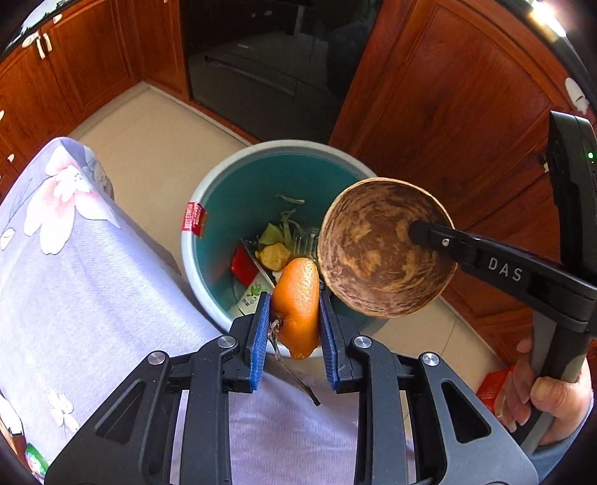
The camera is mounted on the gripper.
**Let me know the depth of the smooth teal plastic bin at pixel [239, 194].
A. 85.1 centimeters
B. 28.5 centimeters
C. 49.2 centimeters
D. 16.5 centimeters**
B

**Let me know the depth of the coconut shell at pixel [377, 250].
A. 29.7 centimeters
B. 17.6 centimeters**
B

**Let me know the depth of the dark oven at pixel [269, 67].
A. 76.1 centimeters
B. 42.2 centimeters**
B

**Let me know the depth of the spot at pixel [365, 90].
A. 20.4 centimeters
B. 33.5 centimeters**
B

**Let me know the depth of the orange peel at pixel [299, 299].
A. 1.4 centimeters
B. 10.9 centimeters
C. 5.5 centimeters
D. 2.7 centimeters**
B

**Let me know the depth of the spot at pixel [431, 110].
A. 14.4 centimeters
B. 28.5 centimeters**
B

